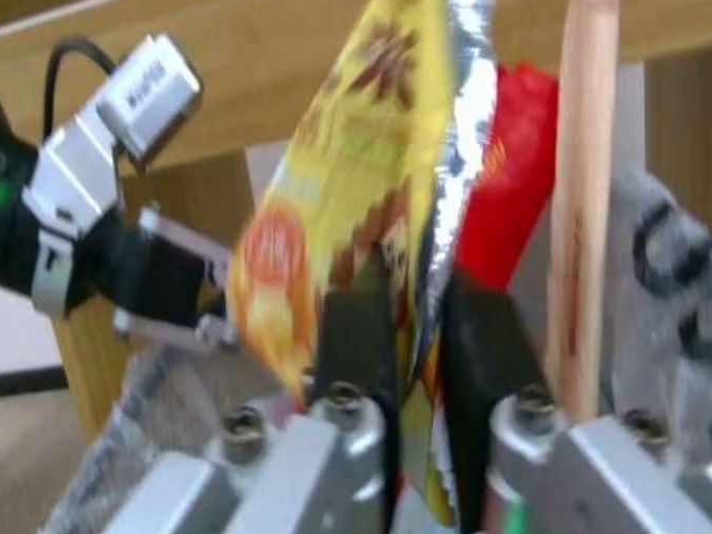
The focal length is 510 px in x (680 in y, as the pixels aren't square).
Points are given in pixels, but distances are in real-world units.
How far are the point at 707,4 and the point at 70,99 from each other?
0.405m

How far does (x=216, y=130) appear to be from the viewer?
1.140 feet

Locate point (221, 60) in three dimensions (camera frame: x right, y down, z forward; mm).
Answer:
(-89, -102, 337)

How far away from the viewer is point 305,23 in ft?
1.054

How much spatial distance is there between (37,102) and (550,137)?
14.01 inches

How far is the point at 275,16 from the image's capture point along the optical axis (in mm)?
324

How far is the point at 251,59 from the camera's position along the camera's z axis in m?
0.333

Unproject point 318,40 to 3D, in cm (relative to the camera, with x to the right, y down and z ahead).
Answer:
(-2.4, -10.7, 32.2)

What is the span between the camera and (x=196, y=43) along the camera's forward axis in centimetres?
33.8

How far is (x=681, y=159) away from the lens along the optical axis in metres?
0.547

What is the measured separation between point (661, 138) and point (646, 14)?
1.251ft

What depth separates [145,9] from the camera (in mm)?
340

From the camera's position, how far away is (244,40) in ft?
1.087
